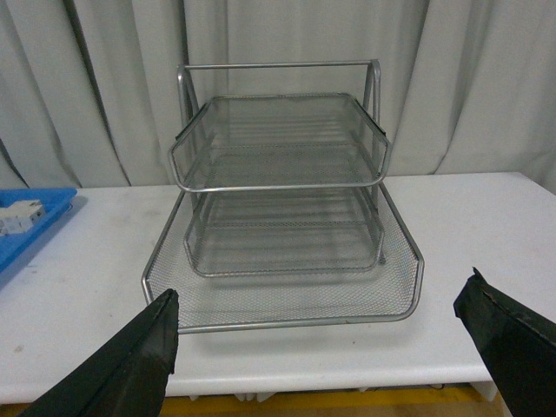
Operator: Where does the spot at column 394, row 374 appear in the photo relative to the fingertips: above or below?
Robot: Below
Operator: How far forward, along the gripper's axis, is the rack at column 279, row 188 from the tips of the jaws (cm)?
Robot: 28
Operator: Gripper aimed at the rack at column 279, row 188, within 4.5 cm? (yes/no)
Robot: No
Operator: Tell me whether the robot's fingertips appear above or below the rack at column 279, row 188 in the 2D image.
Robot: Below
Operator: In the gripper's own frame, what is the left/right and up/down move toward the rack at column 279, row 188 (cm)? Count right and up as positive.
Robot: -1, -10
